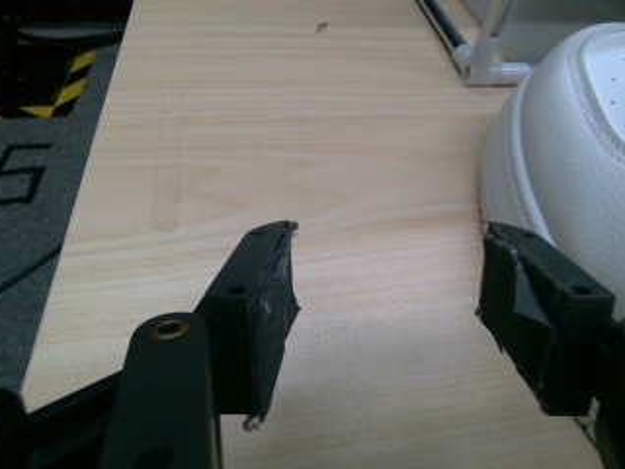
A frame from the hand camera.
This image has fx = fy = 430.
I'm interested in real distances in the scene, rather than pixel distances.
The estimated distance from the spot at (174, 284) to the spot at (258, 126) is 8.8 cm.
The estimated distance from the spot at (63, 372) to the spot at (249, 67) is 16.7 cm.
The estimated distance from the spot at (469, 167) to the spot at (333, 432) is 12.6 cm.
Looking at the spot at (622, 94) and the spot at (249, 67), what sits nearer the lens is the spot at (622, 94).
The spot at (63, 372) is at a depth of 12.5 cm.
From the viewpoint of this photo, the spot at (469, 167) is 18.3 cm away.
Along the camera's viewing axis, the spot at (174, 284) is 14.3 cm out.
